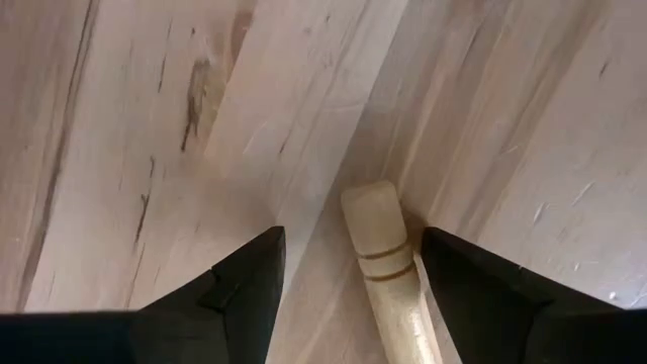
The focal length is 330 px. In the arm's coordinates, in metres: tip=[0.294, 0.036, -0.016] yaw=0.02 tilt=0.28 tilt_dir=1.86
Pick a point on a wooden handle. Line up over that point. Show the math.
Wooden handle: pixel (369, 202)
Going straight down, the gripper lands at: (361, 238)
Gap right in the image ≈ 0.001 m
Gap up in the image ≈ 0.013 m
Image right, in the arm's axes = (cos(yaw), sin(yaw)) = (cos(0.02), sin(0.02)) = (1.000, 0.020)
Image up, in the arm's axes = (-sin(yaw), cos(yaw)) = (-0.020, 1.000)
Move = gap right * image right + gap up * image up = 0.001 * (1.000, 0.020) + 0.013 * (-0.020, 1.000) = (0.001, 0.013) m
New position = tip + move = (0.294, 0.036) + (0.001, 0.013) = (0.295, 0.049) m
Length of the move = sqrt(0.001^2 + 0.013^2) = 0.013 m
Lined up to begin with (within 0.02 m)? 0.013 < 0.02, so yes
